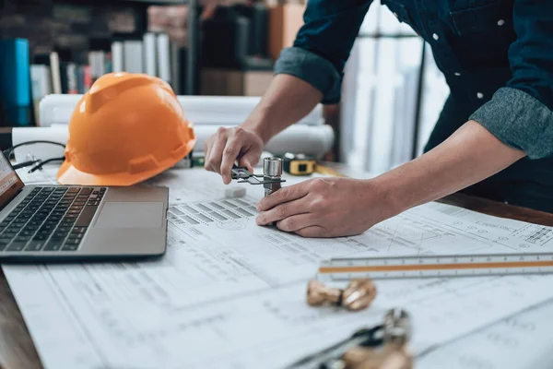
how long is the thing, the paper roll near x=277, y=144
A) 0.46 m
B) 0.67 m
Answer: B
Would you mind estimating how wide the orange hard hat is?
A) 0.25 m
B) 0.57 m
C) 0.38 m
D) 0.16 m
Answer: A
How far off is the paper roll near x=277, y=144 from whoever took this picture?
A) 2.36 m
B) 1.66 m
Answer: B
